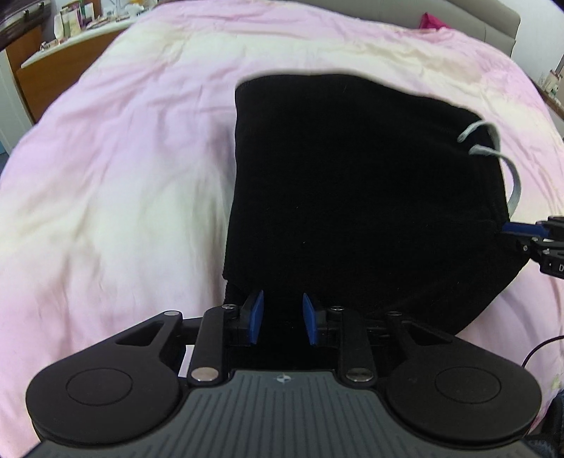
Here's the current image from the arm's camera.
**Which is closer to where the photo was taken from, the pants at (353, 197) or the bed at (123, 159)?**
pants

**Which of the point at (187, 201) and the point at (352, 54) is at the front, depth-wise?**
point at (187, 201)

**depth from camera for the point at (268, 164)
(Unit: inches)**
7.2

